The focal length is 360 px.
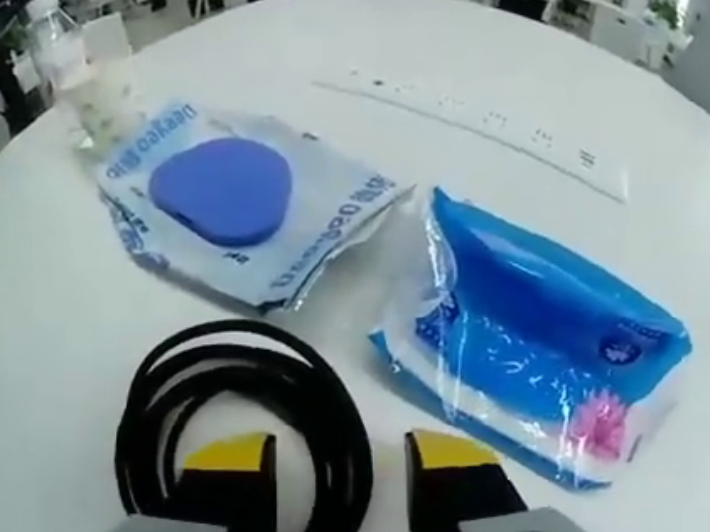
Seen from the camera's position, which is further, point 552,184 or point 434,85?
point 434,85

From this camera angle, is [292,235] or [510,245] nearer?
[510,245]

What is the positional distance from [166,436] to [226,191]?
0.446 ft

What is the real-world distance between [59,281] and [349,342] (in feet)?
0.636

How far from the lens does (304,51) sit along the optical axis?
37.9cm

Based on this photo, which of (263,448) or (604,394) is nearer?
(263,448)

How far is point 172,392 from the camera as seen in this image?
130 millimetres

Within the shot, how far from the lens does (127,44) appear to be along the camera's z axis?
1377mm

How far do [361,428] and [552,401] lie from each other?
0.082 metres

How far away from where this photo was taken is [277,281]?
0.157 metres

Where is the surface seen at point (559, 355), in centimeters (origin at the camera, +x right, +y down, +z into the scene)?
(9.0, 3.8, 13.5)

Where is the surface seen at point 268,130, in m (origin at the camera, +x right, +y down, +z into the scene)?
(-0.058, -0.094, 0.229)

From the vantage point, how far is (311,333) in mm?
156

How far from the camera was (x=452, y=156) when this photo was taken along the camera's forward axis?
0.235 m

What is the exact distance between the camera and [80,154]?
10.75 inches

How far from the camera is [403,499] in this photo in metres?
0.112

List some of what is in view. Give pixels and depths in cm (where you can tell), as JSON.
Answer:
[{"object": "wipes pack", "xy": [535, 333], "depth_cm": 13.7}, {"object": "black cable coil", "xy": [245, 345]}, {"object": "white power strip", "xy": [484, 112], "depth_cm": 27.8}, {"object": "disc packet", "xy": [235, 198], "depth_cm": 19.2}, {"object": "bottle", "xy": [71, 63], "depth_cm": 21.0}]
